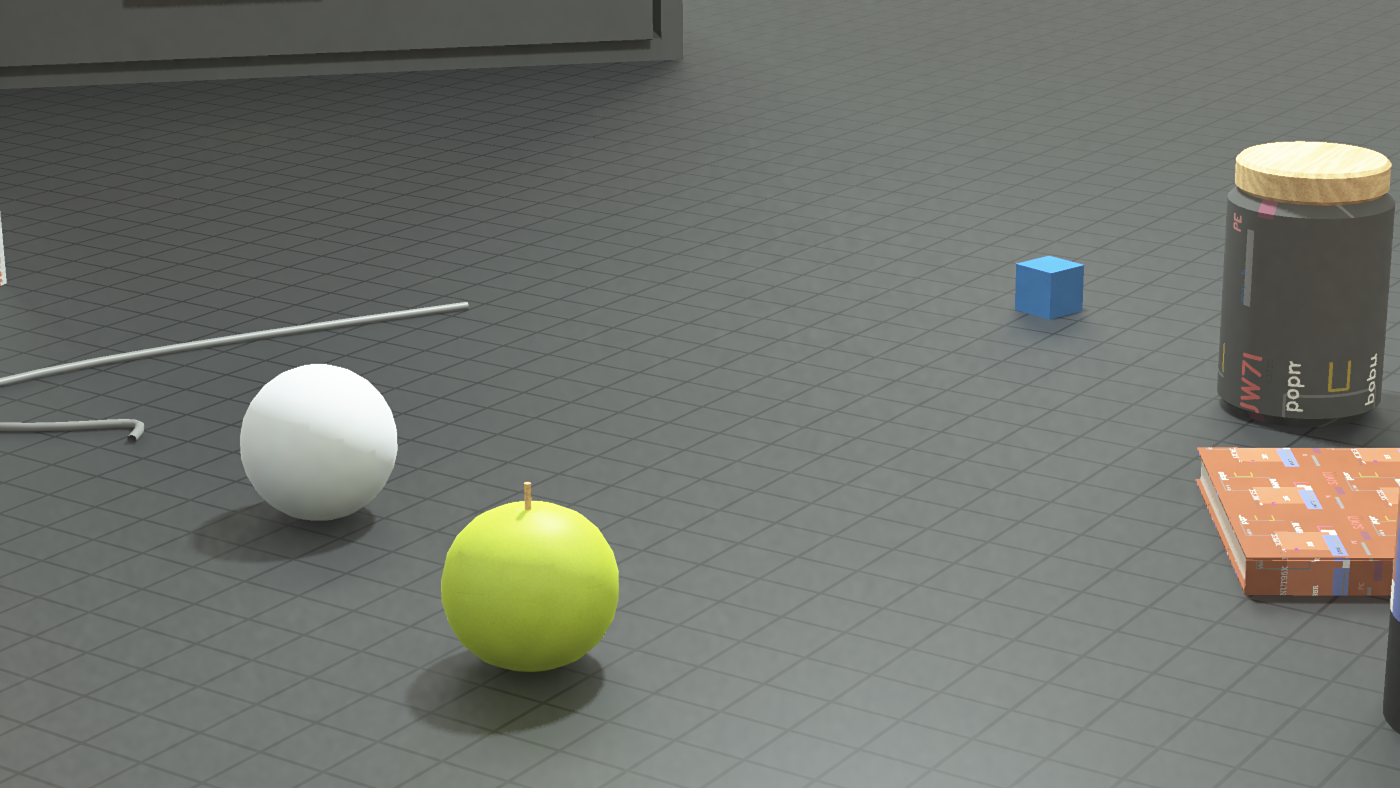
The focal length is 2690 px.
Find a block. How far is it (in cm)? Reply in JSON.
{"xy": [1049, 287], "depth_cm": 143.4}
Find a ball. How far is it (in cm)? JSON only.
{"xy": [318, 442], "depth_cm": 111.6}
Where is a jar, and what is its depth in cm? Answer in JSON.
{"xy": [1306, 283], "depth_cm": 123.7}
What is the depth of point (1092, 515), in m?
1.153
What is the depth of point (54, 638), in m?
1.033
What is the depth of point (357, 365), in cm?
136.9
